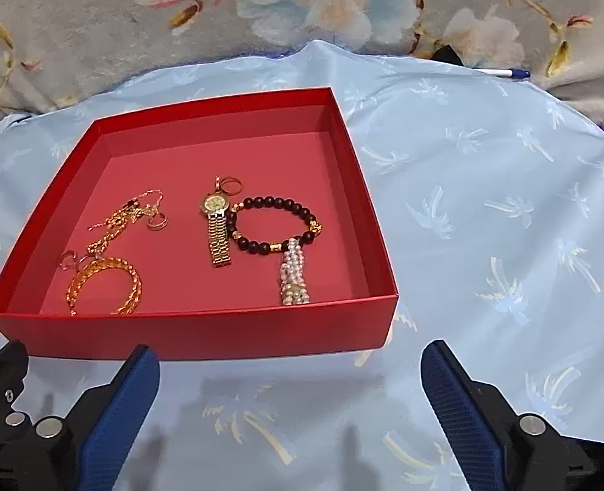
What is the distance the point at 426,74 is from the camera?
401 millimetres

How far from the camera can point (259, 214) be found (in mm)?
285

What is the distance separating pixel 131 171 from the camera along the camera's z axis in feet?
1.110

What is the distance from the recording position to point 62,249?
26.4 centimetres

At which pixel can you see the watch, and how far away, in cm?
(217, 223), 27.4 cm

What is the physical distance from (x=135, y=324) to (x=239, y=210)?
0.459 ft

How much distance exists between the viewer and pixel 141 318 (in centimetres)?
16.7

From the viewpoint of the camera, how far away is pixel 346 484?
5.98 inches

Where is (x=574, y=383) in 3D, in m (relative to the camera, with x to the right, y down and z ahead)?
(0.166, 0.083, 0.173)

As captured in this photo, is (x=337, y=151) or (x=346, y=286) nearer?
(x=346, y=286)

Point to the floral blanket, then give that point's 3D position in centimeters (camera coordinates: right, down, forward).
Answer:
(166,22), at (-17.2, -28.8, 40.2)

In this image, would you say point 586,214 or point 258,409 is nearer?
point 258,409

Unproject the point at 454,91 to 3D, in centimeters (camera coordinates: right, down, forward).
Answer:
(16.8, -16.9, 36.8)

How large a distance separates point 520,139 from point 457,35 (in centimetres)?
19.0

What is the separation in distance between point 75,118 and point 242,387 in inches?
16.52

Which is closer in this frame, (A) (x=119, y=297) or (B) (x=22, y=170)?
(A) (x=119, y=297)

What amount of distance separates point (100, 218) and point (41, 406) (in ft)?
0.559

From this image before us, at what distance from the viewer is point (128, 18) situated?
38.8cm

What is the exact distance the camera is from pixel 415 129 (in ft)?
1.134
